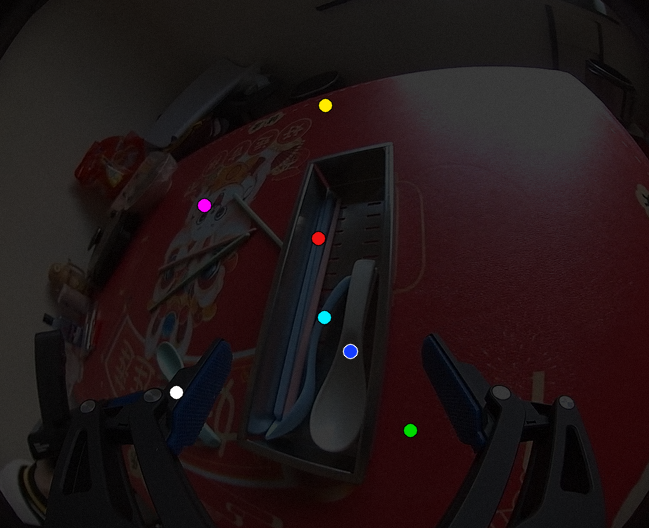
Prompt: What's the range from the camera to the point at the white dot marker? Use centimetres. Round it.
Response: 7 centimetres

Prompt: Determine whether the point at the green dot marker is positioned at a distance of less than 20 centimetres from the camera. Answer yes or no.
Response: Yes

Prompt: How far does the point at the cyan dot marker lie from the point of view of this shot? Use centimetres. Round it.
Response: 20 centimetres

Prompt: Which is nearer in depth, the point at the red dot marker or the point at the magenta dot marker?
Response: The point at the red dot marker

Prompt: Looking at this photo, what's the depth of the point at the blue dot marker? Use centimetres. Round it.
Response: 18 centimetres

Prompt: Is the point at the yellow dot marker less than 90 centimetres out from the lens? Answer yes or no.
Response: Yes

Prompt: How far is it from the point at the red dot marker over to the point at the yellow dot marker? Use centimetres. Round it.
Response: 34 centimetres

